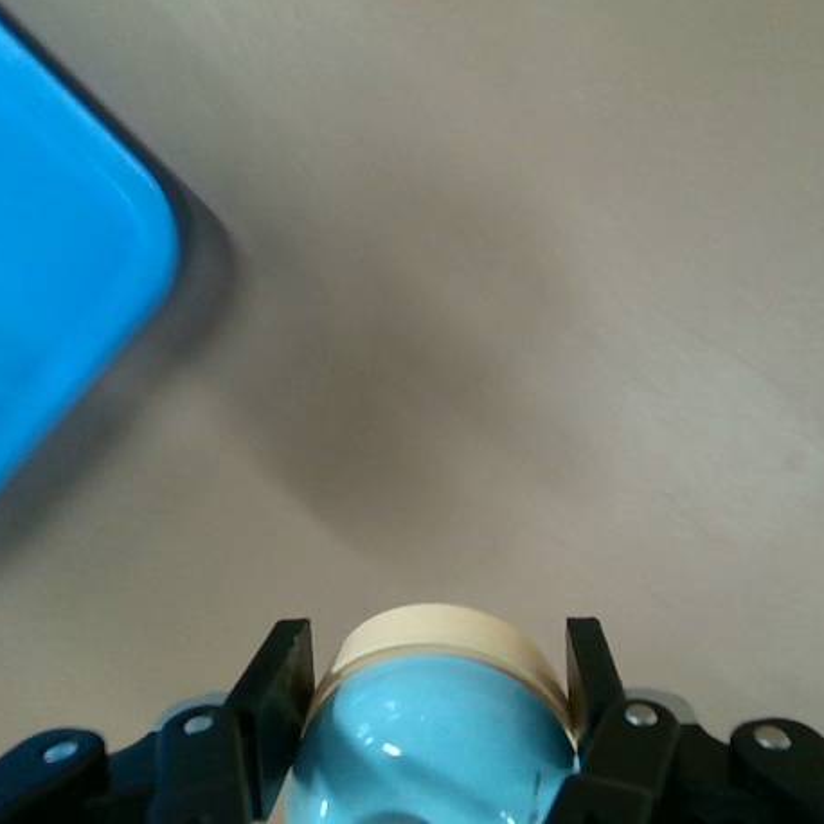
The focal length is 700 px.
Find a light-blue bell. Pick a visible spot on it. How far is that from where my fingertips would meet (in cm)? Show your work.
Where the fingertips would meet: pixel (436, 648), depth: about 16.4 cm
Light-blue bell: pixel (427, 733), depth: about 12.2 cm
Forward = object depth - fingertip depth = 12.2 - 16.4 = -4.2 cm
Right of the fingertips: about 0.1 cm
Down from the fingertips: about 0.0 cm
Distance = sqrt(forward^2 + right^2 + down^2) = sqrt((-4.2)^2 + 0.1^2 + 0.0^2) = 4.2 cm
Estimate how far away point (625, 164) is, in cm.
27.6
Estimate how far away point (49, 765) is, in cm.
10.0
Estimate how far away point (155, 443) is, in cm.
30.5
